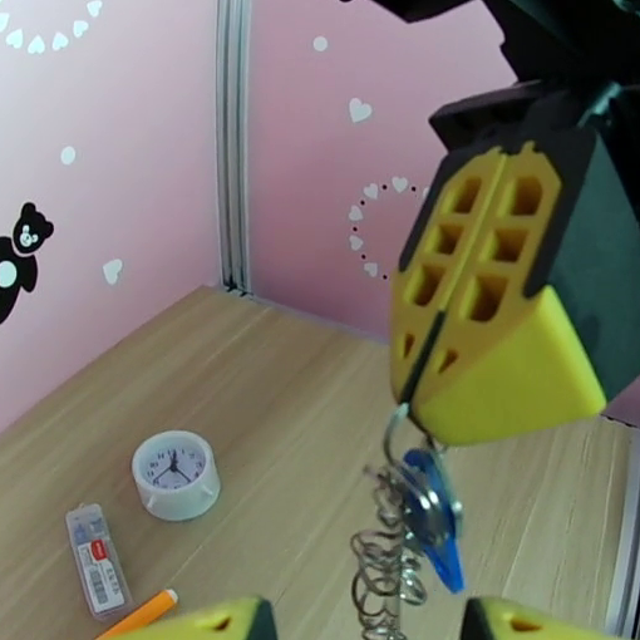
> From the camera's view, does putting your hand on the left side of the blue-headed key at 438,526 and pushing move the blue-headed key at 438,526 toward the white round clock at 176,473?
no
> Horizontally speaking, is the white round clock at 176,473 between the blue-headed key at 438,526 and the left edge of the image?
yes
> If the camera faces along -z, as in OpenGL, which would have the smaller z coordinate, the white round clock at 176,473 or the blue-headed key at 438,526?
the white round clock
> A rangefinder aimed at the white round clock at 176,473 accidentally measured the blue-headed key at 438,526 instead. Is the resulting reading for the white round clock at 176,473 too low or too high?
too low
